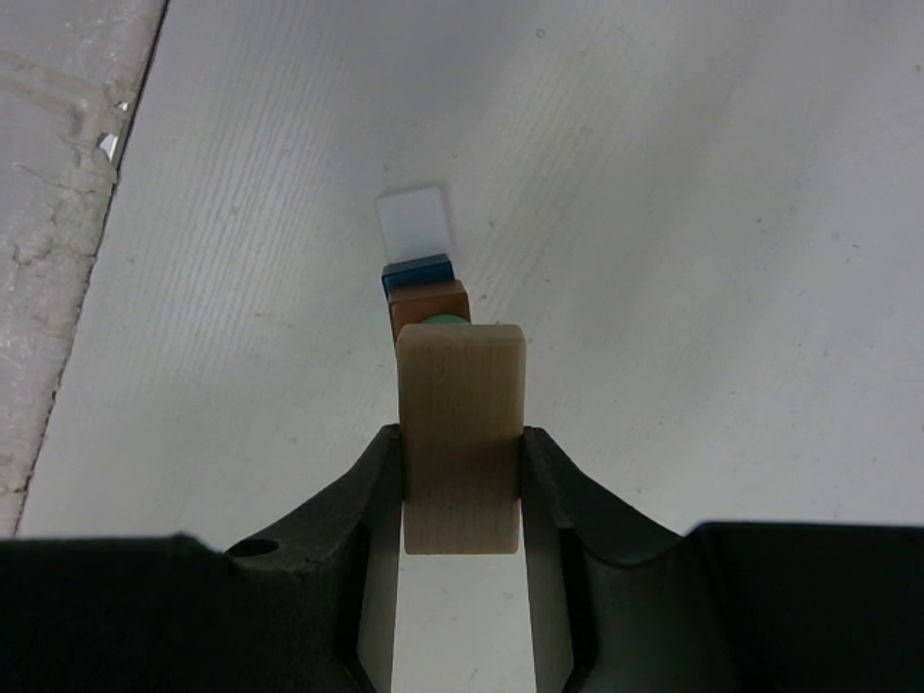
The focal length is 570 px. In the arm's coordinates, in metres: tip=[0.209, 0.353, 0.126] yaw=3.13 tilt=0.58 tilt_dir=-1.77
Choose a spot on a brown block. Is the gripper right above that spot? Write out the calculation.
Brown block: pixel (459, 371)
Where the gripper would land: (468, 423)
Error right in the image ~ -0.003 m
Error up in the image ~ 0.019 m
Image right, in the arm's axes = (cos(yaw), sin(yaw)) = (cos(3.13), sin(3.13)) = (-1.000, 0.012)
Image up, in the arm's axes = (-sin(yaw), cos(yaw)) = (-0.012, -1.000)
Move = error right * image right + error up * image up = -0.003 * (-1.000, 0.012) + 0.019 * (-0.012, -1.000) = (0.003, -0.019) m
Goal = tip + move = (0.209, 0.353) + (0.003, -0.019) = (0.212, 0.334) m
Length of the move = sqrt(0.003**2 + (-0.019)**2) = 0.019 m
Lined up (within 0.02 m)? 0.019 < 0.02, so yes
